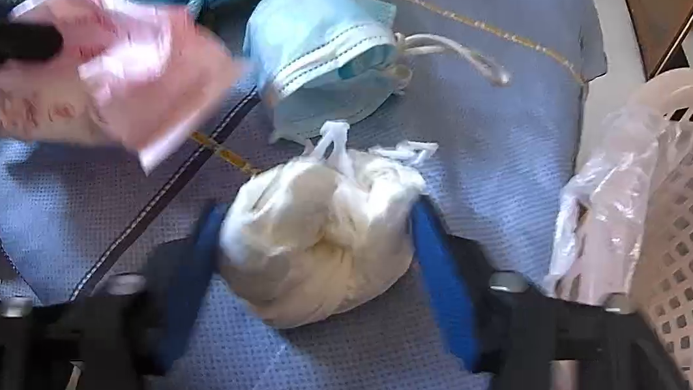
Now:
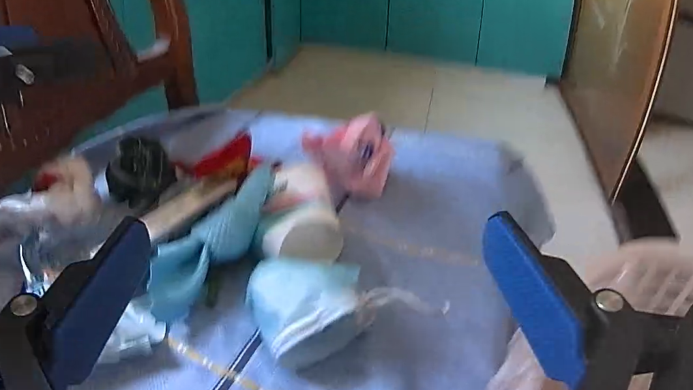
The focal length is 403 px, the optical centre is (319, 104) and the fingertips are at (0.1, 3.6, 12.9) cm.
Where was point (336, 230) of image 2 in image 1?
out of view
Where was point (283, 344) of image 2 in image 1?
[285, 86]
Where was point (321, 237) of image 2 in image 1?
out of view
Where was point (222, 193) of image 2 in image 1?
out of view
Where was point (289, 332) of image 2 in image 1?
[293, 70]
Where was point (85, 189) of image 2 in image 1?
out of view
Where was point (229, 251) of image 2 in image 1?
out of view
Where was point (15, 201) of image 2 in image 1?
out of view
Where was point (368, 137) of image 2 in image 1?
out of view
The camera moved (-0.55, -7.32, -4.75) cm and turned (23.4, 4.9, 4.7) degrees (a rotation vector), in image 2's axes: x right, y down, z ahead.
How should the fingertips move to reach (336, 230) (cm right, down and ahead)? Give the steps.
Match in image 1: out of view, so can't triangulate
Estimated depth ≈ 27.1 cm
Right of the camera ≈ 1.2 cm
Down from the camera ≈ 8.8 cm
Offset = (right, down, depth) - fingertips = (1.2, 8.8, 27.1) - (0.1, 3.6, 12.9) = (1.1, 5.2, 14.2) cm
Between the fingers? no
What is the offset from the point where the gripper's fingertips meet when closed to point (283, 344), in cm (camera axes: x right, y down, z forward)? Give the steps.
Match in image 1: (285, 86)
Lens distortion: too large to triangulate
Estimated depth ≈ 19.0 cm
Right of the camera ≈ -1.9 cm
Down from the camera ≈ 13.0 cm
Offset = (right, down, depth) - fingertips = (-1.9, 13.0, 19.0) - (0.1, 3.6, 12.9) = (-2.0, 9.4, 6.1) cm
Between the fingers? no
